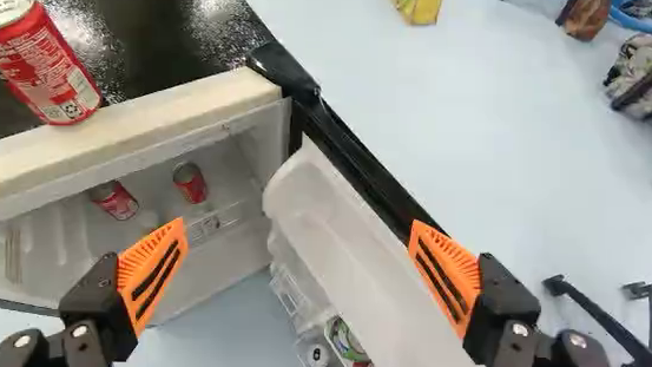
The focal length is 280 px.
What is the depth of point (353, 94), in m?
1.493
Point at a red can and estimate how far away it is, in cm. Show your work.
Position in the image: (33, 59)
Edges: (5, 80), (57, 28)
Span in the image = √((57 - 5)² + (80 - 28)²) = 74 px
Actual span ≈ 5.7 cm
Depth = focal length · actual span / span in the image = 280 · 5.7 / 74 = 21.6 cm
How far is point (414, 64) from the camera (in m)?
1.670
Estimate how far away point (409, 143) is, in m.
1.342
